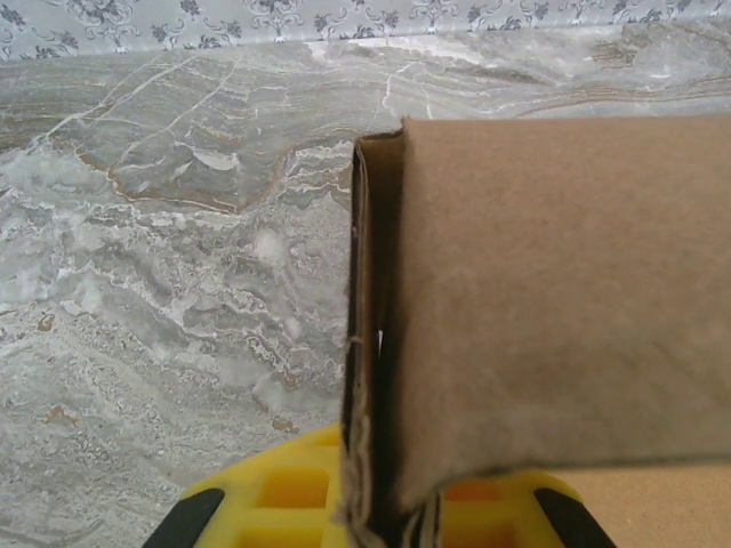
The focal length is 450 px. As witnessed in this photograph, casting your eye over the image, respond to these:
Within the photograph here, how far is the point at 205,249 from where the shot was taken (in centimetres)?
23.3

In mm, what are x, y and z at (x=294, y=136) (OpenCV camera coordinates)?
(-47, -84, 271)

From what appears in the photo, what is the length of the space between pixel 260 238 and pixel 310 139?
0.240 ft

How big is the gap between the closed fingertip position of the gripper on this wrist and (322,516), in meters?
0.036

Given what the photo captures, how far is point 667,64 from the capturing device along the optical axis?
1.010ft

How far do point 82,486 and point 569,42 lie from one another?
15.22 inches

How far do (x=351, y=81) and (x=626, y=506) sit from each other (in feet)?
0.900

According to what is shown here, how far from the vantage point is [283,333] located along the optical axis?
21.3 cm

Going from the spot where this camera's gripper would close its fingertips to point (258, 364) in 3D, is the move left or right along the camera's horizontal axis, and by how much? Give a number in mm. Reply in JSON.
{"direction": "left", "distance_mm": 53}

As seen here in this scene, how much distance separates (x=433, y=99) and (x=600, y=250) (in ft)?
0.795

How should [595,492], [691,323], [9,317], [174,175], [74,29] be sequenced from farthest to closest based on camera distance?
[74,29] > [174,175] > [9,317] > [595,492] > [691,323]

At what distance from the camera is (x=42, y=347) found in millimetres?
207

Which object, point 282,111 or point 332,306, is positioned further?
point 282,111

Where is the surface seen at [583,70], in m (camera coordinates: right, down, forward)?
(0.145, -0.140, 0.304)

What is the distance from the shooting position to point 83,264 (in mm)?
228

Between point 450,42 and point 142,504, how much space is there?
0.325m

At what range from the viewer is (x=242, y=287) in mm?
224

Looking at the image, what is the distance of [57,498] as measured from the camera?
179 millimetres

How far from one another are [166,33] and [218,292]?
21.9 centimetres

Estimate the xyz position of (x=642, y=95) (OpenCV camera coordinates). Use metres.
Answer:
(0.180, -0.119, 0.293)

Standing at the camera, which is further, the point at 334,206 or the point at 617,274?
the point at 334,206

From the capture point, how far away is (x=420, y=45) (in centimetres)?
31.2

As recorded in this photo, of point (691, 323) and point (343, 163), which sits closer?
point (691, 323)

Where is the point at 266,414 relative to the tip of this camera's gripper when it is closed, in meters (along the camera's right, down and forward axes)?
(-0.047, 0.026, 0.103)

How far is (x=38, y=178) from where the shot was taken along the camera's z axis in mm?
253

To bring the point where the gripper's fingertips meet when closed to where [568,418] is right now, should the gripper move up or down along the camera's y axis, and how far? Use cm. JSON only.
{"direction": "up", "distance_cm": 1.8}

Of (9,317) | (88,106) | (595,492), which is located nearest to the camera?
(595,492)
